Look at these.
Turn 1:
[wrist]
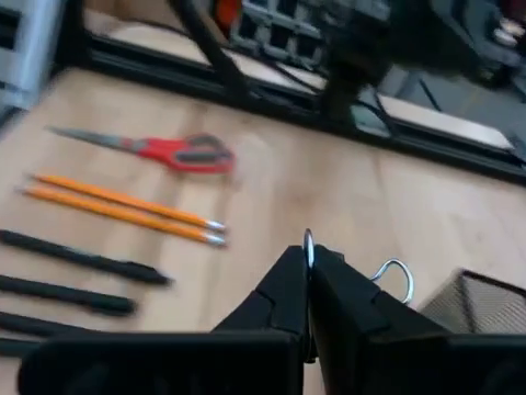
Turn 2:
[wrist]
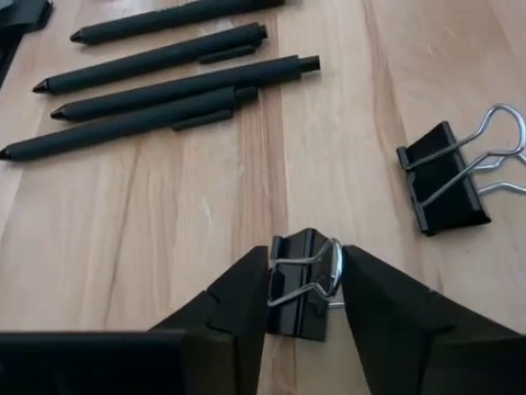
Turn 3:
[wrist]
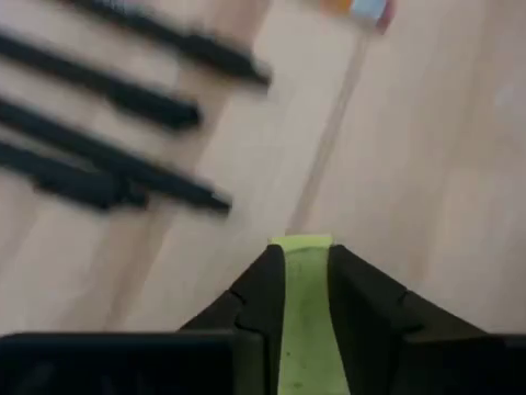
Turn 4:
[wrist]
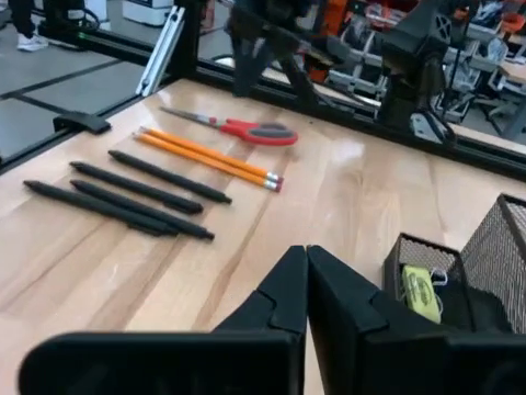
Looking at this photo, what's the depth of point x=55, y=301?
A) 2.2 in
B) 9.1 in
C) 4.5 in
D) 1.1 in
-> B) 9.1 in
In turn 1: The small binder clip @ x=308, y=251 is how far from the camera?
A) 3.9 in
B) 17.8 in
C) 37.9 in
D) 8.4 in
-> A) 3.9 in
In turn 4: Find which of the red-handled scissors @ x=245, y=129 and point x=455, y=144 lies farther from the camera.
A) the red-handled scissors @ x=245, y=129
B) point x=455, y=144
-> B) point x=455, y=144
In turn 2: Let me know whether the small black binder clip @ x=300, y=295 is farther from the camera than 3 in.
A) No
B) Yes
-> B) Yes
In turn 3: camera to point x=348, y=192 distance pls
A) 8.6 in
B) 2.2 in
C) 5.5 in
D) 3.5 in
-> C) 5.5 in
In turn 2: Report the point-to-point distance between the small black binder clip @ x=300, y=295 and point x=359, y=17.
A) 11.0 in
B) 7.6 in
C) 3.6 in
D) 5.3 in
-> D) 5.3 in
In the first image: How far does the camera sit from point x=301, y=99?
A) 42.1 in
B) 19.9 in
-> B) 19.9 in
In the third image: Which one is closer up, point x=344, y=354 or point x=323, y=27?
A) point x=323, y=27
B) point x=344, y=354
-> B) point x=344, y=354
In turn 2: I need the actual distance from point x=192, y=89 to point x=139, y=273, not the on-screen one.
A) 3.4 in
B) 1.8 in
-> A) 3.4 in
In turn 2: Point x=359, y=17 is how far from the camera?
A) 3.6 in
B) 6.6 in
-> B) 6.6 in
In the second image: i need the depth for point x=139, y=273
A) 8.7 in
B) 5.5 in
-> B) 5.5 in
